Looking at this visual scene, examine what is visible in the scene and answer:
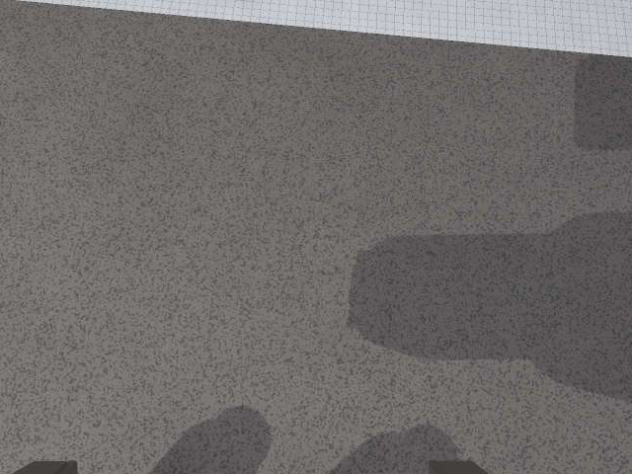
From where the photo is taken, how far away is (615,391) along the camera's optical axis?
0.341 meters

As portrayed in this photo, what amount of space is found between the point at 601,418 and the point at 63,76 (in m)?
0.404

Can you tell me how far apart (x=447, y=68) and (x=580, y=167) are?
11.2 centimetres

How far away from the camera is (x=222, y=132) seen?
381 mm

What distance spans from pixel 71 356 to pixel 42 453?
53 mm

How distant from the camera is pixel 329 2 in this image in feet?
4.948

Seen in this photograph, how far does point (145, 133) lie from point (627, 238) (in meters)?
0.320

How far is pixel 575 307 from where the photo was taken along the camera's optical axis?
35.6cm

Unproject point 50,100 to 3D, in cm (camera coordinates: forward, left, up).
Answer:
(38.2, 18.0, 9.3)

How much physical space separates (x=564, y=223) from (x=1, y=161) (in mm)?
366

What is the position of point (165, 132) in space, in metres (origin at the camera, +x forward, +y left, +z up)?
(0.379, 0.101, 0.070)

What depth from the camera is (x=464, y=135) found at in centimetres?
39.1

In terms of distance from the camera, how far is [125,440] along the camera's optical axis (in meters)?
0.315

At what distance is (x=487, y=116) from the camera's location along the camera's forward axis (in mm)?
397

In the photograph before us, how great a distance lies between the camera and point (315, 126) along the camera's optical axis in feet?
1.268

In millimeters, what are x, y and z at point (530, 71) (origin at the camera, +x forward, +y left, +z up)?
(411, -152, 117)

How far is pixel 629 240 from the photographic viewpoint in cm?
37.3

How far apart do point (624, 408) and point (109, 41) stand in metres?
0.407
